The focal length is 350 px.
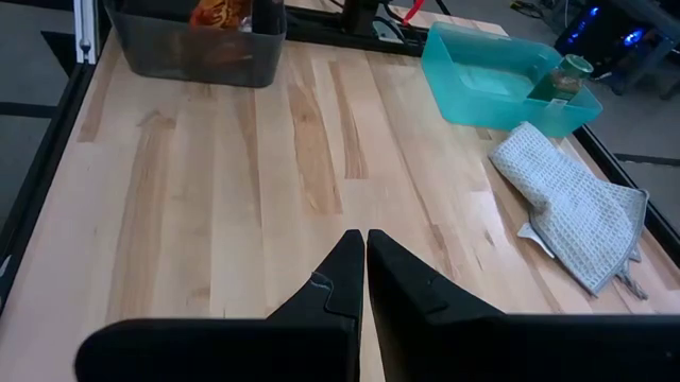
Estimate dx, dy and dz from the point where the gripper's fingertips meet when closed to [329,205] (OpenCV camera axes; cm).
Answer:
(-2.1, -0.1, 26.9)

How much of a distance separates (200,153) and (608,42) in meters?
3.686

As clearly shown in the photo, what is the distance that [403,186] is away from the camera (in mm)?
423

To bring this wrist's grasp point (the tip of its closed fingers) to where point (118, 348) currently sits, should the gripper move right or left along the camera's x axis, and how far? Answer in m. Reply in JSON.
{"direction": "left", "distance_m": 0.032}

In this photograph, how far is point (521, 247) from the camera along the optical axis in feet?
1.340

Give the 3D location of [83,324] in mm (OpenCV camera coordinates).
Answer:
(-192, 102, 255)

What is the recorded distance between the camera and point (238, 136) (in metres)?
0.407

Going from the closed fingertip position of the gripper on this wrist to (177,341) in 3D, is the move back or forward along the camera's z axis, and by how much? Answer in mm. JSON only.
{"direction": "back", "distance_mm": 76}

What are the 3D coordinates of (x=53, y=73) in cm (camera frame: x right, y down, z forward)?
(-131.6, -53.2, 156.5)

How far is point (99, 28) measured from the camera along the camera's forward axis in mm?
423

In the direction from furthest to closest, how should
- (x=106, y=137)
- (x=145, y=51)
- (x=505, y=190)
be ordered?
1. (x=505, y=190)
2. (x=145, y=51)
3. (x=106, y=137)

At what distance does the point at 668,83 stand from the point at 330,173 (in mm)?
4384

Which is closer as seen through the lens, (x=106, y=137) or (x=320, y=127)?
(x=106, y=137)

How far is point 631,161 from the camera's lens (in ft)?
7.504

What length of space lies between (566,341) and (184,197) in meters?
0.353

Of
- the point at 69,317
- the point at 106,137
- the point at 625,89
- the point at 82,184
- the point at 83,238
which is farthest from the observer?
the point at 625,89

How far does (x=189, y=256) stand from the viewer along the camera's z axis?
30.6 centimetres

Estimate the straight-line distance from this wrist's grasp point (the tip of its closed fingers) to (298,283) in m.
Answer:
0.223

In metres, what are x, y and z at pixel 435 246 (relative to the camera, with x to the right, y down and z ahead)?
(0.105, 0.063, 0.379)

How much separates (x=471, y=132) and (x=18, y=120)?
1740 millimetres

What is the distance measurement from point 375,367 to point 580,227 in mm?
311

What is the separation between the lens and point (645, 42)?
277.3 centimetres

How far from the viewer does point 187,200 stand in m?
0.340

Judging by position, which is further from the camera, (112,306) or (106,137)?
(106,137)

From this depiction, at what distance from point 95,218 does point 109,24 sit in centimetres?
30.4

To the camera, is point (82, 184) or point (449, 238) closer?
point (82, 184)

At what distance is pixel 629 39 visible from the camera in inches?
109.07
